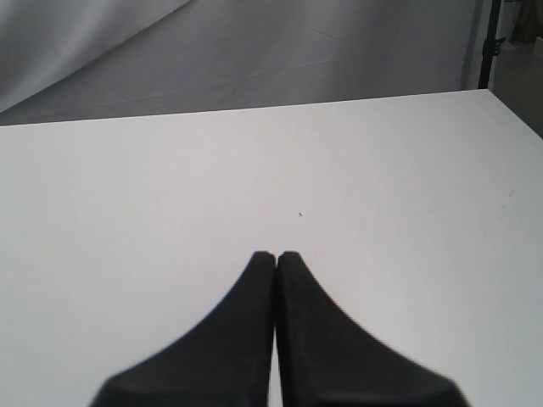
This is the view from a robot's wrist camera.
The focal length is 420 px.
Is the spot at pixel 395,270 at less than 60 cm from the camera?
Yes.
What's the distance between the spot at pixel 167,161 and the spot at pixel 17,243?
17.7 cm.
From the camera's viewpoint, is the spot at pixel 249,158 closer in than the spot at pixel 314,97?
Yes.
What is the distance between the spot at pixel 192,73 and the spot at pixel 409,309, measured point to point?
87.3 cm.
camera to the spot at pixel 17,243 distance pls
39.5 cm.
